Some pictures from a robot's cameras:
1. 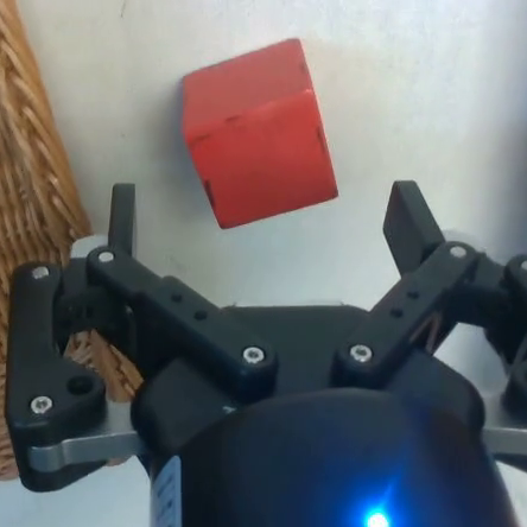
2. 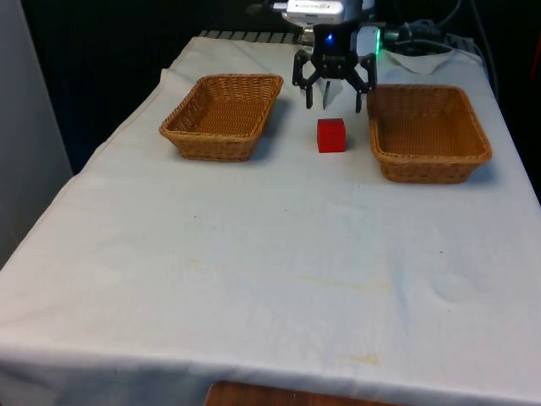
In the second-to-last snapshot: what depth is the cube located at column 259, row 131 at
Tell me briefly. The cube located at column 259, row 131 has a depth from the camera of 0.258 m.
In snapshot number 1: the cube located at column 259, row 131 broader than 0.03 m Yes
